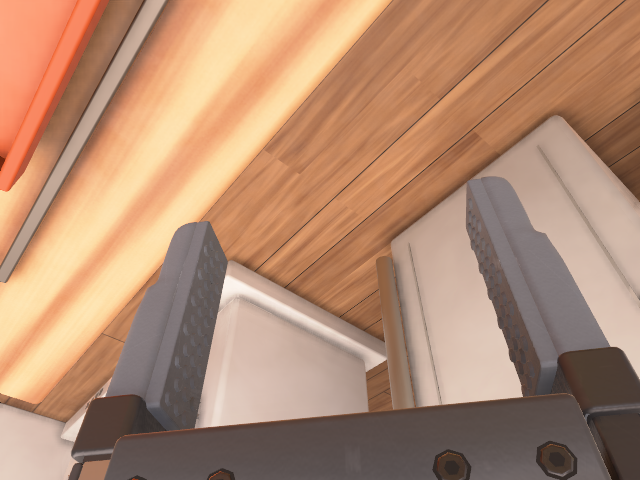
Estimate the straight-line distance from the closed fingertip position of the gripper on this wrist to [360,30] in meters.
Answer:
0.165

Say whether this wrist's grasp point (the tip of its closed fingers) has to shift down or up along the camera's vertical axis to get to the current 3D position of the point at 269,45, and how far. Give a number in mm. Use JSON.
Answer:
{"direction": "up", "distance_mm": 103}

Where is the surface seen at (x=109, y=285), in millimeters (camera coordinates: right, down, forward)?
(-176, 38, 392)

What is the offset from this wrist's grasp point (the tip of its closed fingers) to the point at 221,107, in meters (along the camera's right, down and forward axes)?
(-0.065, -0.075, 0.153)

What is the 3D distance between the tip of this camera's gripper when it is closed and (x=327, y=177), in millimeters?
1227

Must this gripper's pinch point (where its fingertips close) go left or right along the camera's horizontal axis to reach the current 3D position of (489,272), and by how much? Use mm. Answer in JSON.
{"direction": "right", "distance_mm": 34}

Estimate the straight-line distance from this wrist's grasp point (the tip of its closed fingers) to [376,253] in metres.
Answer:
1.432

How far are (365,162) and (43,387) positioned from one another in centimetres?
98.6

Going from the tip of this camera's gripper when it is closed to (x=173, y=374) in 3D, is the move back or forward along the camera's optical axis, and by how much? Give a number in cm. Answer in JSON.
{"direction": "back", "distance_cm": 3.4}

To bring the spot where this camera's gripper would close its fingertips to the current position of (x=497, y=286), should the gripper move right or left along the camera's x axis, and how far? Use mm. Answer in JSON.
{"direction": "right", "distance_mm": 33}

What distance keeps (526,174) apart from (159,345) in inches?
47.82

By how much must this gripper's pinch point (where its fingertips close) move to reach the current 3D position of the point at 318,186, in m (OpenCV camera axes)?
(-0.009, -0.152, 1.236)

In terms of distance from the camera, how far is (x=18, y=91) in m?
0.247

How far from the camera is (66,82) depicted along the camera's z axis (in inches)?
9.50

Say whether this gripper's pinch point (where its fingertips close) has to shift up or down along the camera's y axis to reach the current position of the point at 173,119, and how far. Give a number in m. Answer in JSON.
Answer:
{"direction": "up", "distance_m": 0.070}

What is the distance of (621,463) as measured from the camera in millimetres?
67

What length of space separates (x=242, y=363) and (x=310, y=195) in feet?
1.779

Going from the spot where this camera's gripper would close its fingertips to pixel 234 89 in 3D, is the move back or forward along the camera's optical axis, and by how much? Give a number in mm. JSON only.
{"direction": "forward", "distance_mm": 145}

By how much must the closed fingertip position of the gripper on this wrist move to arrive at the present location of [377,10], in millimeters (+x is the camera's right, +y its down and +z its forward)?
(25, -116, 116)

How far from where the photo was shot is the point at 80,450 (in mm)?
81
